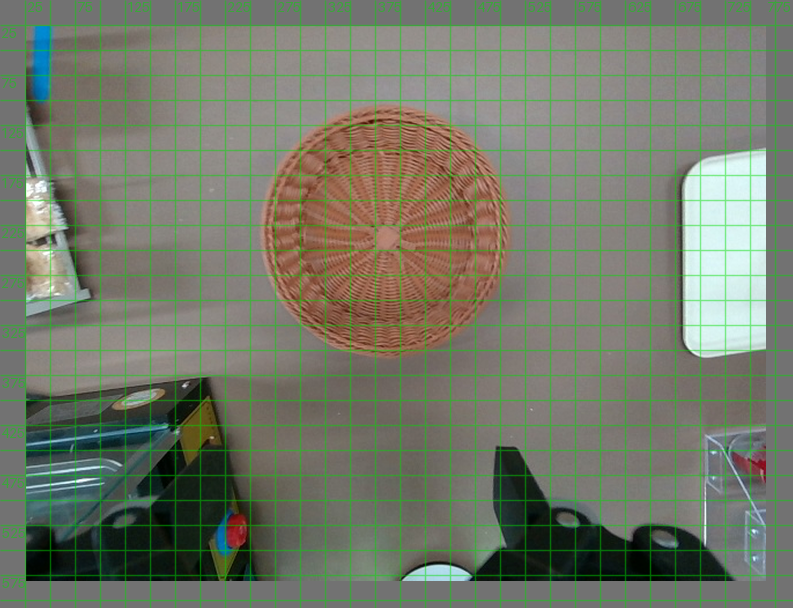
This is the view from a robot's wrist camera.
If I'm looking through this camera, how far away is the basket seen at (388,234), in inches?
22.2
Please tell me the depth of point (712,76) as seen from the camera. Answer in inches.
21.3
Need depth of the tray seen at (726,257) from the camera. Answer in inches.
23.2
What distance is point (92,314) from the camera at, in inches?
23.7
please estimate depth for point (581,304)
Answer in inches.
23.8
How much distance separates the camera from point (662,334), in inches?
24.3
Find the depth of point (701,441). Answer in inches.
25.7
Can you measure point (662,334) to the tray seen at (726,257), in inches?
5.0
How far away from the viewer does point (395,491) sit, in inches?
26.3
